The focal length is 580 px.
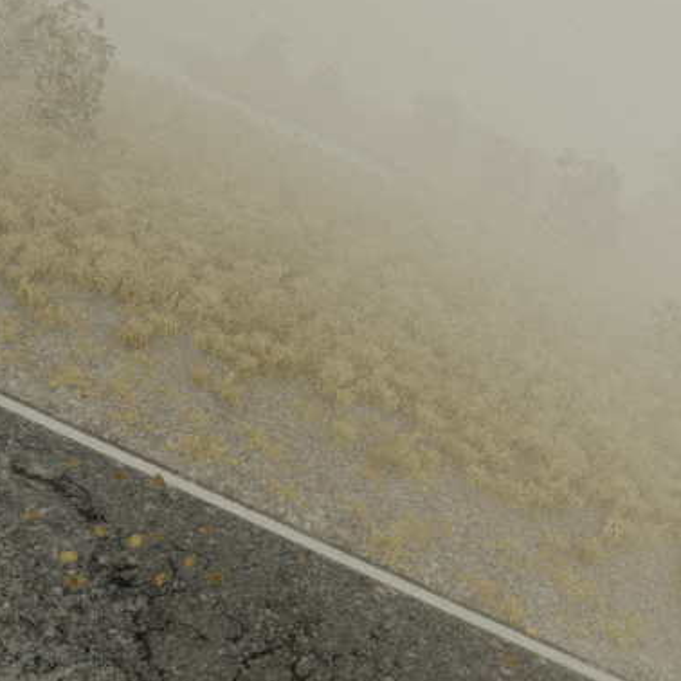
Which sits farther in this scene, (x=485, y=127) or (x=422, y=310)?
(x=485, y=127)

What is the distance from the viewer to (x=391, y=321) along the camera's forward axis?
1221cm

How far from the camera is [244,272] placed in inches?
459

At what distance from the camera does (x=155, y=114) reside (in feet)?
62.6

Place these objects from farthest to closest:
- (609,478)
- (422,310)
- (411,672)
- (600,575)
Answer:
(422,310)
(609,478)
(600,575)
(411,672)

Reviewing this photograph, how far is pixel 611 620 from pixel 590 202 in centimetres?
1909

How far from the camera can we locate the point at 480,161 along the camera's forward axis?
27441 millimetres

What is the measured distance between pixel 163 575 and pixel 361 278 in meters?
9.02

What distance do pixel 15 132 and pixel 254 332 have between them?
29.5 feet

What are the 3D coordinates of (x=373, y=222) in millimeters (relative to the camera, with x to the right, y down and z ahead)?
(995, -3600, 18005)

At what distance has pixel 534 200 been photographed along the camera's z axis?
3115 cm

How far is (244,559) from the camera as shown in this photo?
18.7 feet

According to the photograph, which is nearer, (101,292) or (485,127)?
(101,292)

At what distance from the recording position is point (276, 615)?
17.3ft

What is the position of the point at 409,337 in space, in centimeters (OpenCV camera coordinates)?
(141, -3, 1200)

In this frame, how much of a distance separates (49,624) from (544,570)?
5895 millimetres

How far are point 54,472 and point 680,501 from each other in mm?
9420

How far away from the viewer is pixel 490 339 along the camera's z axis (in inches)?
487

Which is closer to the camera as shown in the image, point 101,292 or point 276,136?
point 101,292

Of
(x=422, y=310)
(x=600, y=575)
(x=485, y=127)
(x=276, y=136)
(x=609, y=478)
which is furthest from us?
(x=485, y=127)
